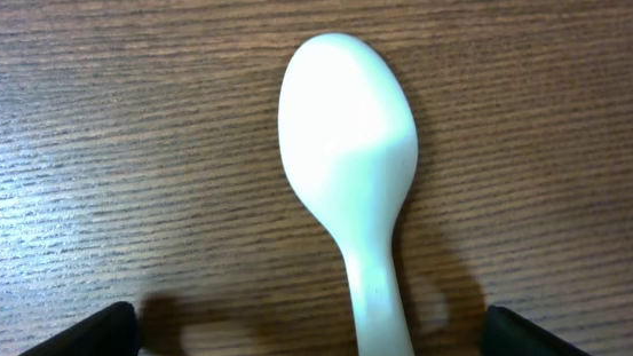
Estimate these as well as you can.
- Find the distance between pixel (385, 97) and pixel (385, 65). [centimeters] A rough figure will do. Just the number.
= 1
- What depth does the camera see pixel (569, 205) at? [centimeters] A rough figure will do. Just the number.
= 10
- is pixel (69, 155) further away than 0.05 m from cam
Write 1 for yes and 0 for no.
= 1
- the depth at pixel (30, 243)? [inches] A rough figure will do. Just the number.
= 4
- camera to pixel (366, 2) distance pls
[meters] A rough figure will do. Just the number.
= 0.10
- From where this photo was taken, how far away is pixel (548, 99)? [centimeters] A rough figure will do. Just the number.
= 10
